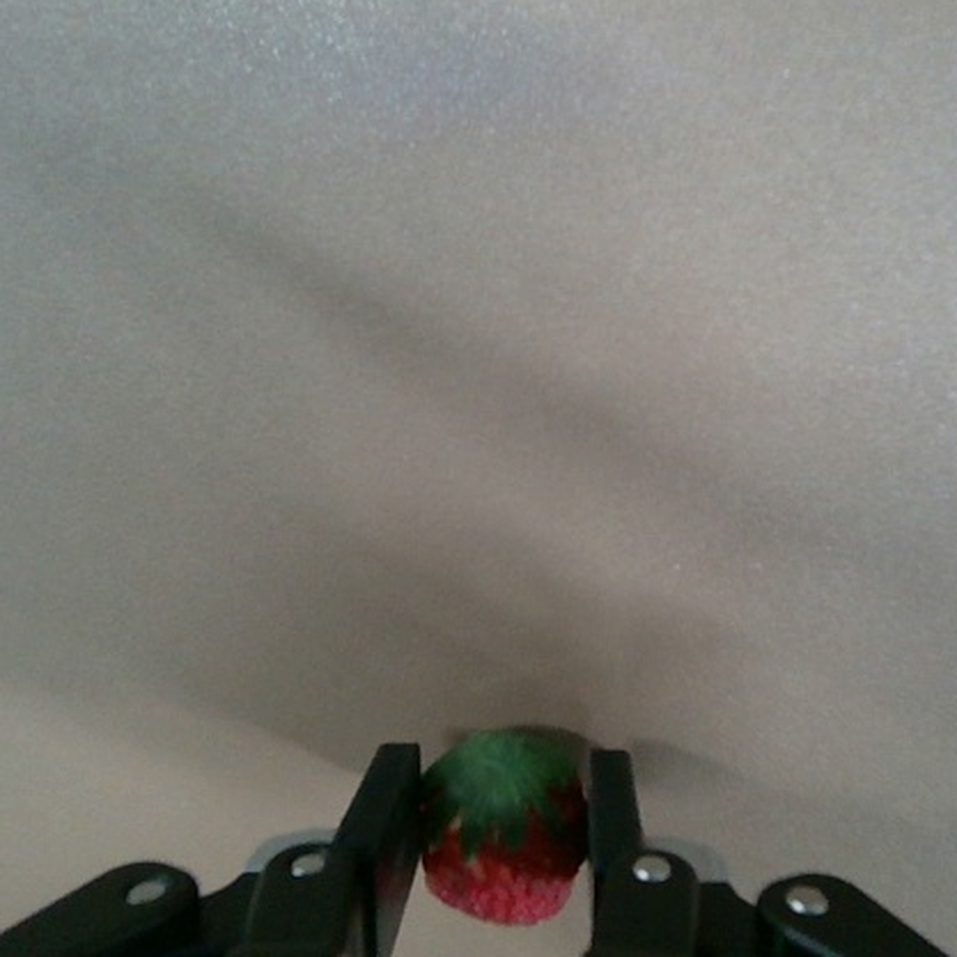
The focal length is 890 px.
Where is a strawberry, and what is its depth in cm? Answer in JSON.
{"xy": [501, 802], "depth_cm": 14.6}
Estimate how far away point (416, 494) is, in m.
0.15
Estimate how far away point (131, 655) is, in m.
0.17
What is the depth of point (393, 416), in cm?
15.1
